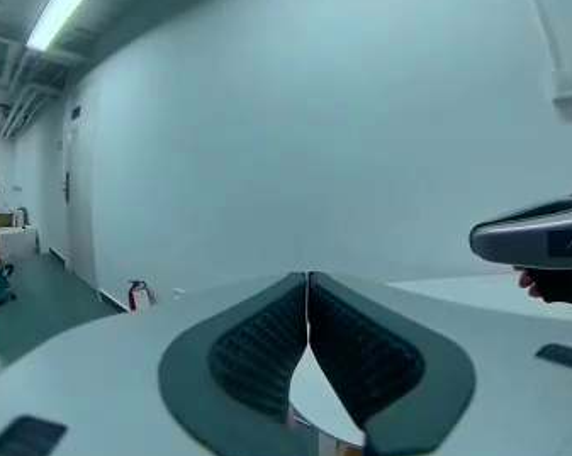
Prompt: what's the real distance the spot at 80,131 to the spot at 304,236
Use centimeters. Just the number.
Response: 273.5

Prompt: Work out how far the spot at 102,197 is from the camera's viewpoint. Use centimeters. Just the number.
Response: 198.5

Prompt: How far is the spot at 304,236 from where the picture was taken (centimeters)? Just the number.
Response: 104.4

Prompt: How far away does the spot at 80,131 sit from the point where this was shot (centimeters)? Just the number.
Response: 223.4

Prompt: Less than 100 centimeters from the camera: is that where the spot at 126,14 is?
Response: no

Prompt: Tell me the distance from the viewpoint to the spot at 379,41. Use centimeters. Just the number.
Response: 73.0

